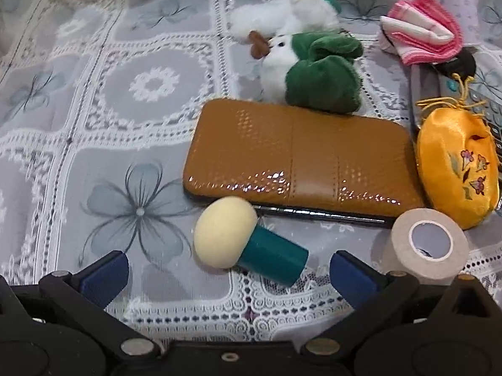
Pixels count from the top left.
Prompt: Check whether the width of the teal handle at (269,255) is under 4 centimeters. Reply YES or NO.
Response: YES

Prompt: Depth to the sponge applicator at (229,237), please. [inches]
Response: 5.9 inches

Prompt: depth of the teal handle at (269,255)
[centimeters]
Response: 14.8 centimeters

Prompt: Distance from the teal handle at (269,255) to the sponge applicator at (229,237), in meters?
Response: 0.021 meters

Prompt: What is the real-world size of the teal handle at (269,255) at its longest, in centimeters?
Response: 3.0 centimeters

